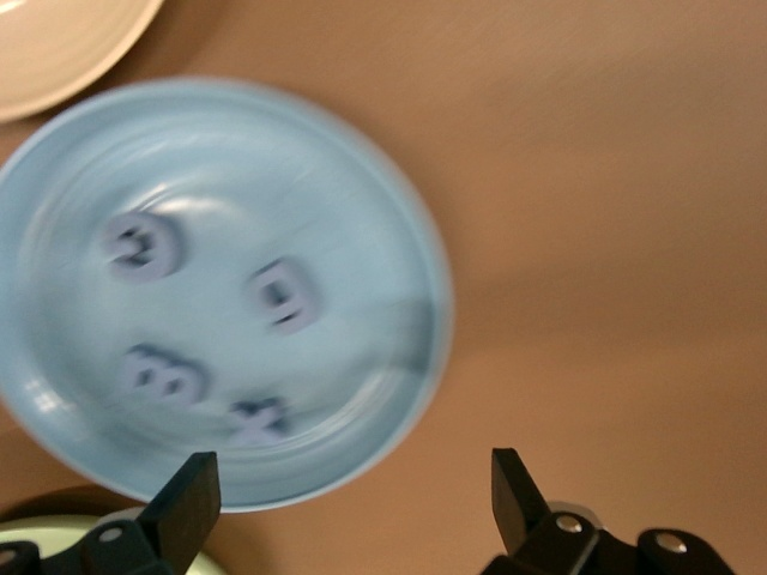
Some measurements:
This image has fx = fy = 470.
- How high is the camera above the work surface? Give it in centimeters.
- It's 21.6 cm up.
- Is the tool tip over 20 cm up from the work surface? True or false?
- False
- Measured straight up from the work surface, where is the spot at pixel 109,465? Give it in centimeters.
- It's 1.8 cm up.
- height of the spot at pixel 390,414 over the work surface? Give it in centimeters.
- Its height is 2.2 cm.
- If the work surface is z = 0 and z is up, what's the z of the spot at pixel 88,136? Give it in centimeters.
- It's 1.7 cm up.
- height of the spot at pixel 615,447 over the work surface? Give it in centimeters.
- Its height is 0.0 cm.
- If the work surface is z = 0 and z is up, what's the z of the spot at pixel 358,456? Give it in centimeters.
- It's 2.5 cm up.
